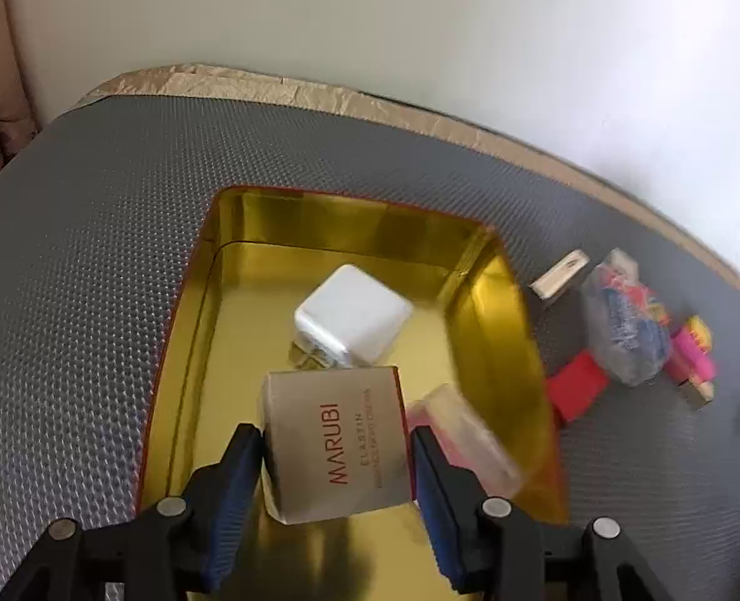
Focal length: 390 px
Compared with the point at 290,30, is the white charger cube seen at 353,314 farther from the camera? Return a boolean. false
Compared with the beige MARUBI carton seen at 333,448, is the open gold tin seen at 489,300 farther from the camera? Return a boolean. true
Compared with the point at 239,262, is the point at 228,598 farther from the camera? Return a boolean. false
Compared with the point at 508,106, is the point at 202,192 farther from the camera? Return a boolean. false
